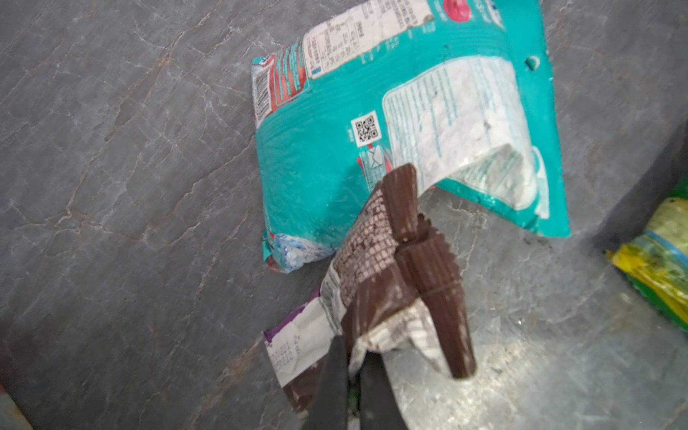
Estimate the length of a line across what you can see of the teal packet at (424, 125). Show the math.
Actual span ≈ 14.3 cm
Endpoints: (256, 144), (554, 111)
Apparent span = sqrt((554 - 256)^2 + (144 - 111)^2) = 300 px
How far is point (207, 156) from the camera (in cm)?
16.6
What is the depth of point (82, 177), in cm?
17.7
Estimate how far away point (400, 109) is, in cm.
10.2
